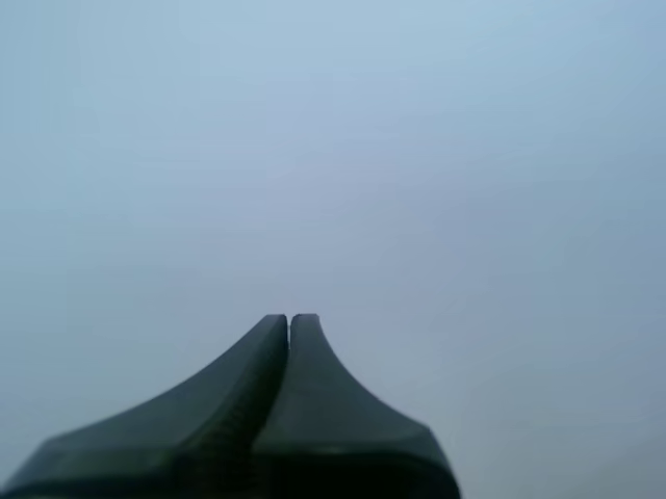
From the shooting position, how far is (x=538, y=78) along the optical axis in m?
0.27

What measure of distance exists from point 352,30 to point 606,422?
15.08 inches

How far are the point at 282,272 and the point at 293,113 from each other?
11.8cm

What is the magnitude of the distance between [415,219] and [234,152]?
0.454ft

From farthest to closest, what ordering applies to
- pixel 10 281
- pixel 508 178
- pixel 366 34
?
pixel 10 281, pixel 508 178, pixel 366 34

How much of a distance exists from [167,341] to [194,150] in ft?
0.53

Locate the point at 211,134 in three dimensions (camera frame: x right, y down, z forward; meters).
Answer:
(-0.089, -0.079, 0.280)

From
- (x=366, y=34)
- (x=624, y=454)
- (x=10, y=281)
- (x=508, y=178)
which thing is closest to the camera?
(x=366, y=34)

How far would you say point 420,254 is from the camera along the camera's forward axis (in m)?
0.31

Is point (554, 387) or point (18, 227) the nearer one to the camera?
point (18, 227)

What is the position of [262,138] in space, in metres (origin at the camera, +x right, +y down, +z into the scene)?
(-0.054, -0.076, 0.281)

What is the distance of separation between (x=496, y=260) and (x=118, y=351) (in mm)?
317

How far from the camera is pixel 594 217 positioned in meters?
0.30

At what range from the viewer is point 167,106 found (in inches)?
10.80

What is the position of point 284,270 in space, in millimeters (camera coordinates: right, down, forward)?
(-43, 18, 313)

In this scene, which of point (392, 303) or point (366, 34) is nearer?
point (366, 34)

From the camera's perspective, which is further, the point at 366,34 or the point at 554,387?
the point at 554,387

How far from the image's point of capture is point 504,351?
1.088 ft

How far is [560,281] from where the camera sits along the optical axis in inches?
12.27

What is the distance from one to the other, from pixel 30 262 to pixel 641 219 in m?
0.47

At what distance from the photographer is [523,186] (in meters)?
0.29

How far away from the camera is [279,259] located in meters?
0.31

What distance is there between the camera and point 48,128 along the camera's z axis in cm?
28.0
